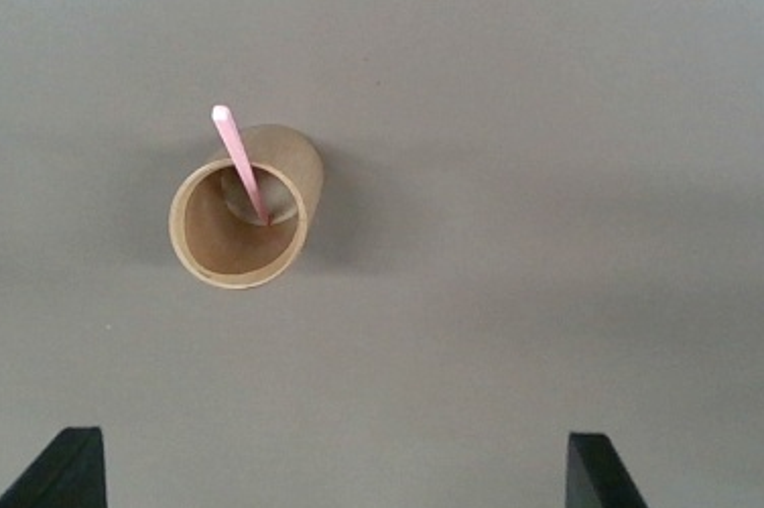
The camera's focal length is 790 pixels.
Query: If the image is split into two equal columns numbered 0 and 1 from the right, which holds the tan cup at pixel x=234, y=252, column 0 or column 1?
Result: Column 1.
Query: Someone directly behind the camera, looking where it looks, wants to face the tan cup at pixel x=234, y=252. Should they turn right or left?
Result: Left.
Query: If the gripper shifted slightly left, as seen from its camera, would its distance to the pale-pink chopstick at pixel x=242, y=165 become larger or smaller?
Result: Smaller.
